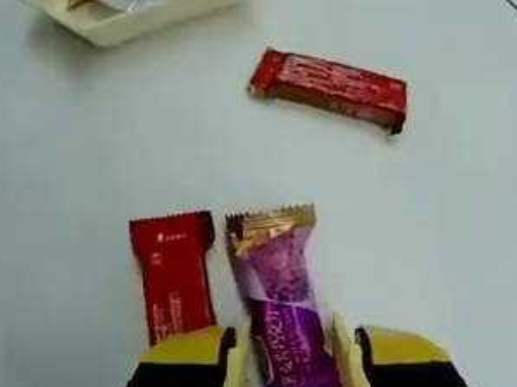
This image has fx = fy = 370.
**Scanning the photo from top to bottom, do you reach the red bar before the purple wrapper?**
yes

**Which way could the red bar slide in the image and risk hitting the red packet @ (173, 274), left or right?**
left

**In OpenGL-style texture coordinates with v = 0 at the bottom of the image, which has the greater v, the red packet @ (173, 274) or the red bar?**
the red bar

**Moving the purple wrapper only sideways to close the gap with the red packet @ (173, 274), does it go right or left?**
left

